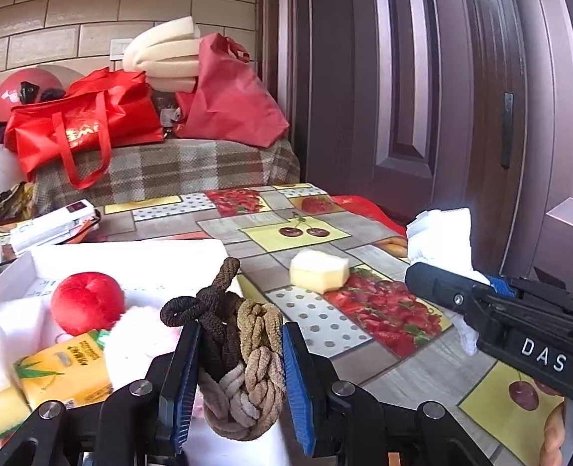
The range from the camera to pixel (x=125, y=284) is 0.31 m.
Pixel (x=281, y=298) is farther from the camera than pixel (x=231, y=410) by 0.23 m.
The distance from the camera to pixel (x=405, y=259) is 0.43 m.
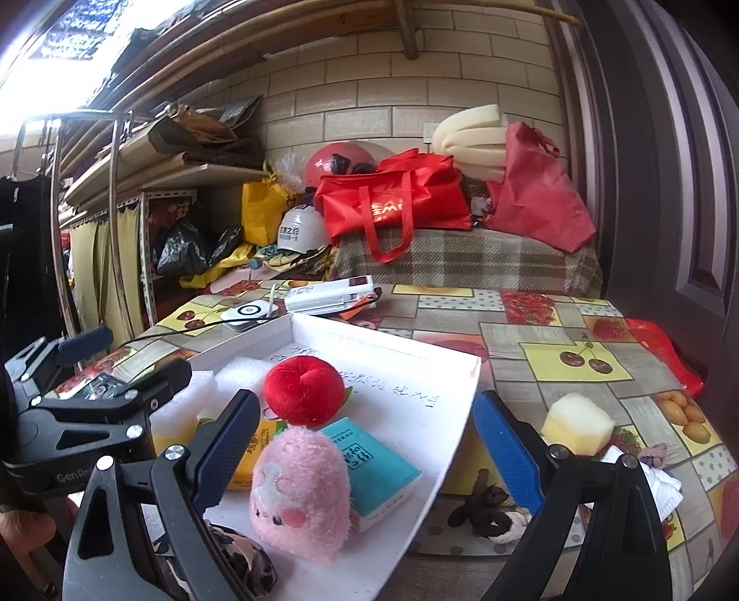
The range from the camera to pixel (x=409, y=140) is 0.91 m.
The distance from the camera to pixel (x=366, y=248) is 0.75 m.
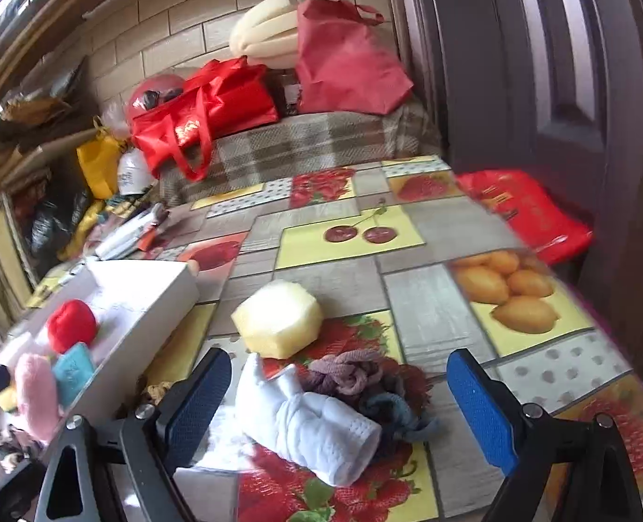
The range from the camera to pixel (x=384, y=203) is 0.39 m.
The distance from the camera to pixel (x=442, y=359) is 0.17 m.
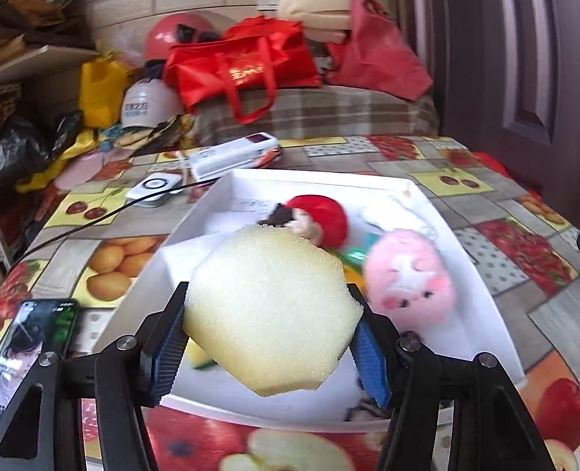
The range from the camera to pixel (x=335, y=159) is 0.53 m.
The distance from the camera to pixel (x=339, y=414) is 0.14 m.
